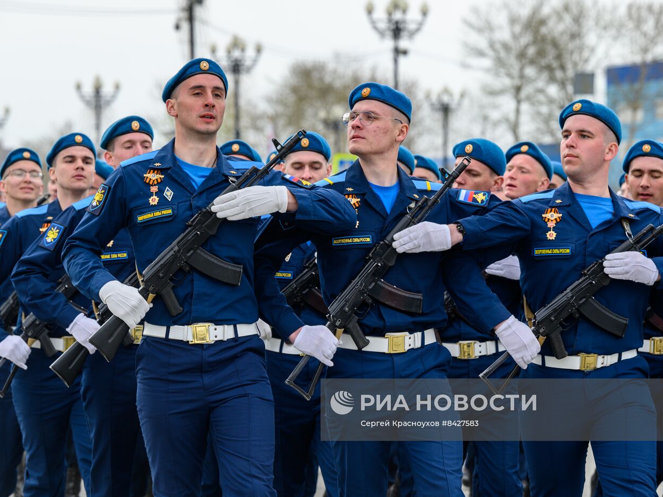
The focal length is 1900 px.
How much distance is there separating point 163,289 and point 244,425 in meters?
0.77

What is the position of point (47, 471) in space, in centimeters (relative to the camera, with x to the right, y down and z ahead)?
(-174, 137, 1161)

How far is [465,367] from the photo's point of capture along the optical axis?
12.4 metres

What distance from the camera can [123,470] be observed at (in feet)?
36.3

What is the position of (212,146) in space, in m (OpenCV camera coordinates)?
(-0.59, -0.50, 9.36)

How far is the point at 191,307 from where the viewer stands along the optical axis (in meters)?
8.68

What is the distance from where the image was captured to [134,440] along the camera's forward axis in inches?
439

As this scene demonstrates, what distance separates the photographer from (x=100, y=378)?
1102cm

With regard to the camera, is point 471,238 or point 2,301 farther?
point 2,301

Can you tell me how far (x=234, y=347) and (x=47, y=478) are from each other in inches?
130

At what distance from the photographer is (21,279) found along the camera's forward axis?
11.4 meters

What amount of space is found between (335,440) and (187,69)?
6.59 feet

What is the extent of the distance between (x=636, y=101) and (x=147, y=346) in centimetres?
6863

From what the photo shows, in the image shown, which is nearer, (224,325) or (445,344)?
(224,325)

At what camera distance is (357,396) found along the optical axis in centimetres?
944

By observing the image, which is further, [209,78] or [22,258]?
[22,258]

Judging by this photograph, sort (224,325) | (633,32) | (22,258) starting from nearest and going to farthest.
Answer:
(224,325), (22,258), (633,32)

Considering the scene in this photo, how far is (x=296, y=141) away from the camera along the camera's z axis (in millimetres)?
9484

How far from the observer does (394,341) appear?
30.7ft

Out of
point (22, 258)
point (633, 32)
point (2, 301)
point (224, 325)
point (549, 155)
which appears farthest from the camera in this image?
point (633, 32)

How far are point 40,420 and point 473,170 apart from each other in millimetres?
3487

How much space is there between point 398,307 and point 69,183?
4009 mm

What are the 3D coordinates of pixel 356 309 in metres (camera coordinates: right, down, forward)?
(0.13, 0.30, 9.50)
